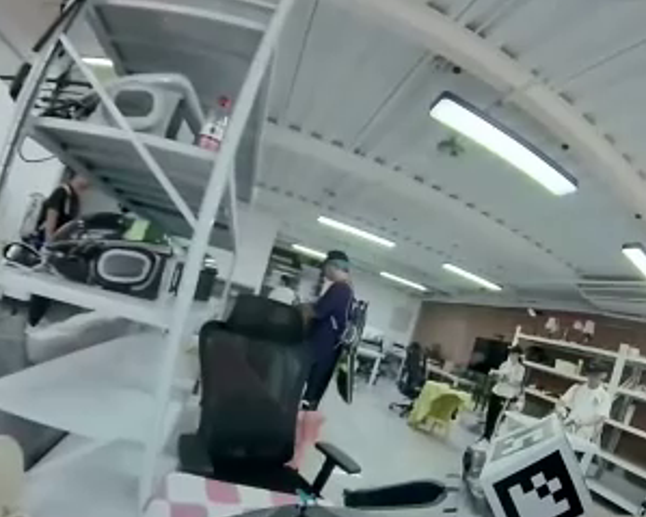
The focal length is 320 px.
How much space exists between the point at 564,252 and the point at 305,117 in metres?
3.409

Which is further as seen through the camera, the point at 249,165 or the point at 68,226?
the point at 249,165

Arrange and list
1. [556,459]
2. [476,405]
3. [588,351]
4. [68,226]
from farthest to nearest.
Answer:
[476,405], [588,351], [68,226], [556,459]

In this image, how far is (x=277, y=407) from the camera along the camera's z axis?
1.250 m

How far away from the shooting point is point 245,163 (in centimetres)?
186.4

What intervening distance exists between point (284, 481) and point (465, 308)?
4425 mm

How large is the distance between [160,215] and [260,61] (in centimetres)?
119.5

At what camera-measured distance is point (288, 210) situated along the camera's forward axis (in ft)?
16.310

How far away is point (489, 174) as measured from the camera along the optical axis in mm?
2992

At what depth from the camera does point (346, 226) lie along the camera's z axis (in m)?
4.776

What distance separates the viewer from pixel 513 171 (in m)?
2.798

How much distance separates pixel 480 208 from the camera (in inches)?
144.24

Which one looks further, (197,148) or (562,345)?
(562,345)

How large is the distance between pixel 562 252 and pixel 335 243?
303.6 cm

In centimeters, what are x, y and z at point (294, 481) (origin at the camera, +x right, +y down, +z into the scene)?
(-10.5, 89.6, 111.6)

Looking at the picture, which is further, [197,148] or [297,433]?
[297,433]

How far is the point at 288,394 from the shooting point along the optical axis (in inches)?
50.86

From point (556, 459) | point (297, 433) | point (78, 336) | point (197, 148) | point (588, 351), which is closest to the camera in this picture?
point (556, 459)

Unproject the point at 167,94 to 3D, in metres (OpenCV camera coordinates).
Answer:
(-0.421, -0.482, 0.862)

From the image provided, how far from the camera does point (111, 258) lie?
860 millimetres

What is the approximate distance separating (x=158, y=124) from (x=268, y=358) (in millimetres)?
931

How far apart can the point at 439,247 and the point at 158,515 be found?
16.140 ft

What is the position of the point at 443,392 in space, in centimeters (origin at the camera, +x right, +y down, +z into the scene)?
(152.7, 158.9, 368.4)
